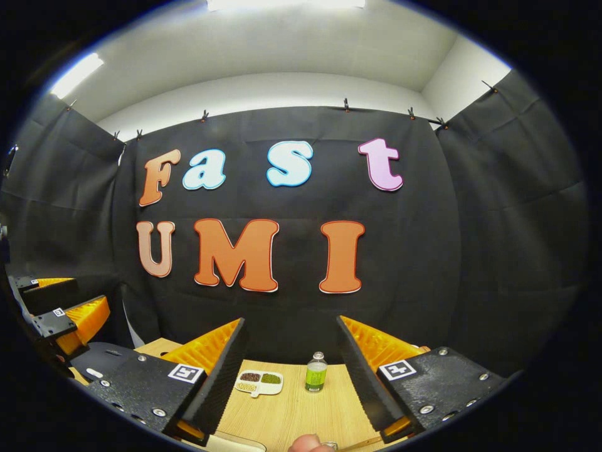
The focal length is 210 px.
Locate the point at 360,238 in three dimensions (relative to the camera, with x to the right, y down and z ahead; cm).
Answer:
(22.7, 5.5, 74.6)

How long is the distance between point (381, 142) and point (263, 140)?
54.7 cm

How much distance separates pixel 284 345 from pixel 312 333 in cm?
13.3

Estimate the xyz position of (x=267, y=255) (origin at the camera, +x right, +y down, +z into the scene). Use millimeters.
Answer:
(-125, 127, 744)

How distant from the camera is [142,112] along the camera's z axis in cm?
89.8

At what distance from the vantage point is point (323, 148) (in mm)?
820

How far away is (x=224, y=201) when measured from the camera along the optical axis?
30.91 inches

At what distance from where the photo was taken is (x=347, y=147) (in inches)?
32.22

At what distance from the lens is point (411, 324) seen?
662 mm

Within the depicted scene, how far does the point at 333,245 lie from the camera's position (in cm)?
74.3

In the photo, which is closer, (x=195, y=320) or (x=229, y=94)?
(x=195, y=320)

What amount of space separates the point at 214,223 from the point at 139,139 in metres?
0.889

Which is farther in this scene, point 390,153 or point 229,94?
point 229,94

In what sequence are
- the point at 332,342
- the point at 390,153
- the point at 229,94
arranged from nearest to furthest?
1. the point at 332,342
2. the point at 390,153
3. the point at 229,94

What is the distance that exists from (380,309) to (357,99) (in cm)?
145.8

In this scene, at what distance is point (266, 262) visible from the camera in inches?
29.12

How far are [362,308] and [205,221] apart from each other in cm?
74.5

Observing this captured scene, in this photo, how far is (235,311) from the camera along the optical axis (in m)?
0.718

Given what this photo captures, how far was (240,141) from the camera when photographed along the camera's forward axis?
0.834 metres

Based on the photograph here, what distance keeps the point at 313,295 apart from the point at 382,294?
0.273 meters

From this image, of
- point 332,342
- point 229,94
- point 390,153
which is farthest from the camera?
point 229,94

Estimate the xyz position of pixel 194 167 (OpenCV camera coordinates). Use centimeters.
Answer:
(-49.0, -31.5, 81.2)
